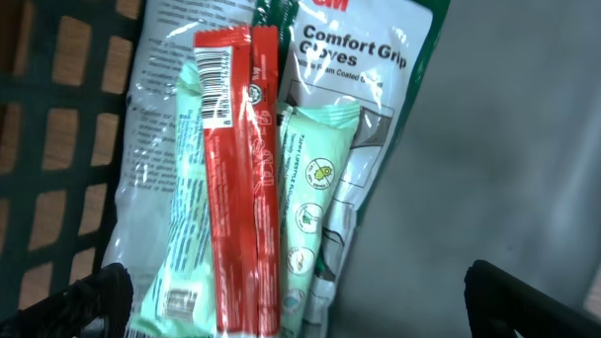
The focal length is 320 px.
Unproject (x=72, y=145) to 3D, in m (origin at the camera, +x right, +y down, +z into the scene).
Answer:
(-0.101, -0.010, 0.140)

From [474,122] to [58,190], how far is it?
19.1cm

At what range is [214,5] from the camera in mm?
144

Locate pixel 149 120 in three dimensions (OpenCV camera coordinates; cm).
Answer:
(-7.4, -2.4, 15.7)

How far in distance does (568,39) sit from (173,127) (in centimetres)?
18.4

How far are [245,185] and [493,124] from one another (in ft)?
0.382

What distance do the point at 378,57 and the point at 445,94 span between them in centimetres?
3.8

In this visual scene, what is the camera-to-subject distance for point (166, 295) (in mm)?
139

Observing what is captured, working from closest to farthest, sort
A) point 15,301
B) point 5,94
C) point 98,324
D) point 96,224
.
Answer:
point 98,324 → point 5,94 → point 15,301 → point 96,224

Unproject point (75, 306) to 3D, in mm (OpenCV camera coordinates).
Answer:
(-49, 30, 69)

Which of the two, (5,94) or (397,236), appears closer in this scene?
(5,94)

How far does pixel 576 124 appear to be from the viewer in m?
0.145

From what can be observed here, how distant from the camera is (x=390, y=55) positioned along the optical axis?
0.141 meters

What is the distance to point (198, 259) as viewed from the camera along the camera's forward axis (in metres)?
0.135

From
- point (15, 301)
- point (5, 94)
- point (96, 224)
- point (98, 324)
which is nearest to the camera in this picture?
point (98, 324)

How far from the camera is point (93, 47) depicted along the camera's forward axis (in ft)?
0.448

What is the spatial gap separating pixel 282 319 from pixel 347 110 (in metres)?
0.093

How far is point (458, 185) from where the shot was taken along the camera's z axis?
0.153 metres

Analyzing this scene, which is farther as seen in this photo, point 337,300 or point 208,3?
point 337,300

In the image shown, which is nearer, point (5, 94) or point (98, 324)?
point (98, 324)

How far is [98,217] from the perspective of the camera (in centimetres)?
16.3

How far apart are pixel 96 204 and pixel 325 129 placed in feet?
0.395

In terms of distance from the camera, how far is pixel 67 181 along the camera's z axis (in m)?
0.142
